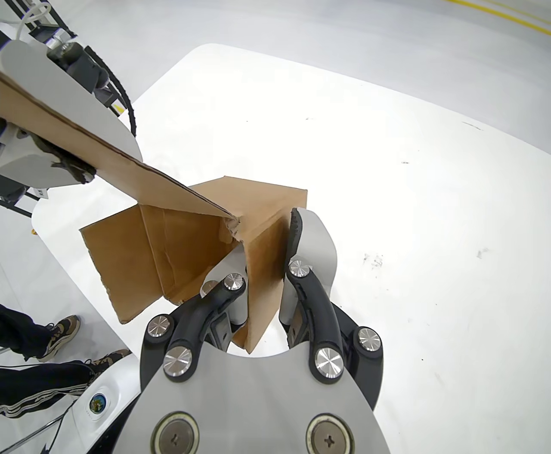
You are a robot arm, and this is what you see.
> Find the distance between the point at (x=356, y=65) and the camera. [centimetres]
about 125.1 cm
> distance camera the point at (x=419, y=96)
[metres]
about 1.084 m
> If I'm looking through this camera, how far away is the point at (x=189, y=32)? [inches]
about 68.7 in
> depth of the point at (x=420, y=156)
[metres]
about 0.300 m
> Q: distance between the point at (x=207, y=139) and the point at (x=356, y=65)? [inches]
about 57.4 in
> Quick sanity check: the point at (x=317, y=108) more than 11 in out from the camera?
yep
